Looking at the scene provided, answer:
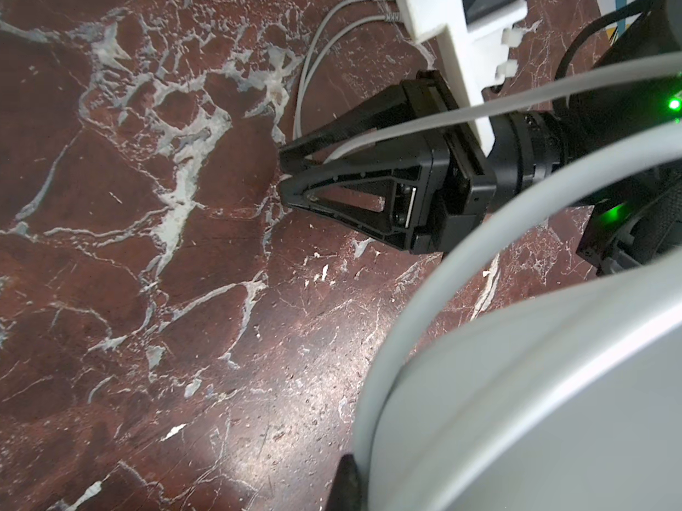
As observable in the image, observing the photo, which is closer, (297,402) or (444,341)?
(444,341)

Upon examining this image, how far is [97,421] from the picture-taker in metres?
0.232

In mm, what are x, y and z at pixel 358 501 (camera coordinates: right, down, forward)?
(4, 46, 74)

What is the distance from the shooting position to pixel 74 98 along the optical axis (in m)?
0.226

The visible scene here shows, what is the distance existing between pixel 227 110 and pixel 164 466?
0.226 meters

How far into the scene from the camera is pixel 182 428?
0.252 meters

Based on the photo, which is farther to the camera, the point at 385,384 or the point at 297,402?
the point at 297,402

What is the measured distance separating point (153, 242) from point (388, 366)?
21.1 centimetres

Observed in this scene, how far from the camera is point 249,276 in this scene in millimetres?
270

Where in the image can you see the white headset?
[638, 415]

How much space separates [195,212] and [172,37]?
0.105 meters

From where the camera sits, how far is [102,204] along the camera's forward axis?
0.233 meters

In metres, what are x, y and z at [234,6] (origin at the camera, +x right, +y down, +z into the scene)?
(-0.073, -0.161, 0.264)

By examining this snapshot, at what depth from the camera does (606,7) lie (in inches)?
19.21

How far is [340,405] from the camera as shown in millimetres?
301

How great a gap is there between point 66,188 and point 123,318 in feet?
0.253

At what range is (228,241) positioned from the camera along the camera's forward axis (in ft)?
0.865
